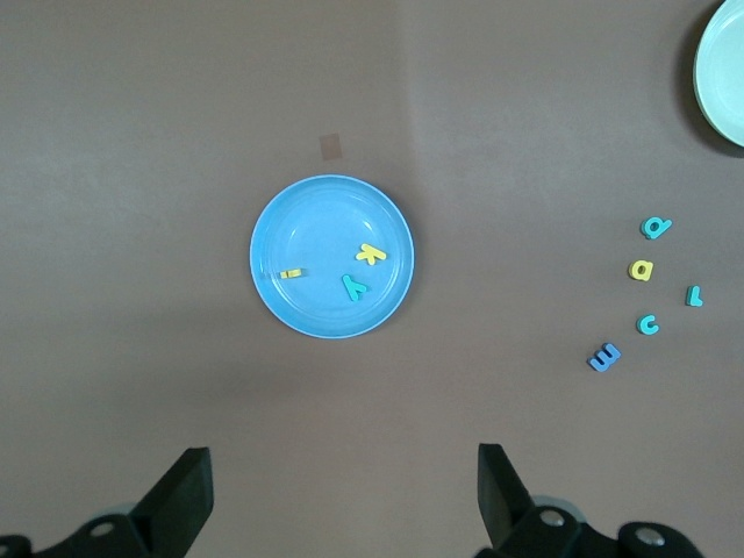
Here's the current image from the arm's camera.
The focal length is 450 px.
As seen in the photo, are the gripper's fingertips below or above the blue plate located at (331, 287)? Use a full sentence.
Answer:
In the photo, the gripper's fingertips are below the blue plate located at (331, 287).
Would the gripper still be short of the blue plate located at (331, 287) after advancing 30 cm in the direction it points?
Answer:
yes
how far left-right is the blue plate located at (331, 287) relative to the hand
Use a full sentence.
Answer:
The left/right displacement of the blue plate located at (331, 287) relative to the tool tip is 45 mm left.
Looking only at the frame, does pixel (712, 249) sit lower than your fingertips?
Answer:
No.
